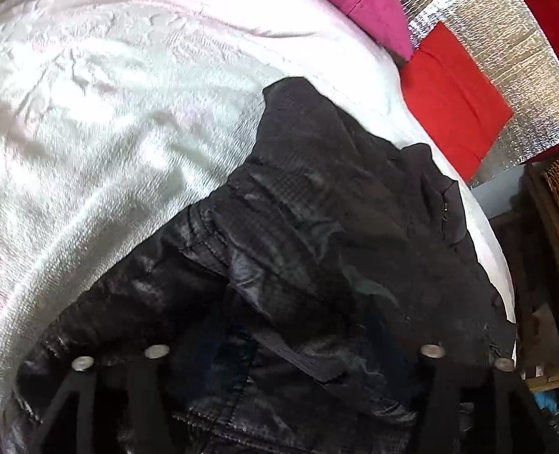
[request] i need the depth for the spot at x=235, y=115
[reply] 0.204 meters
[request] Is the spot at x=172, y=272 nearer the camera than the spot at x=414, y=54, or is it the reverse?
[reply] the spot at x=172, y=272
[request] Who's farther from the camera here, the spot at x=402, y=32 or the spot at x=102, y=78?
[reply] the spot at x=402, y=32
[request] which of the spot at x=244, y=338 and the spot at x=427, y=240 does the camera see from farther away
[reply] the spot at x=427, y=240
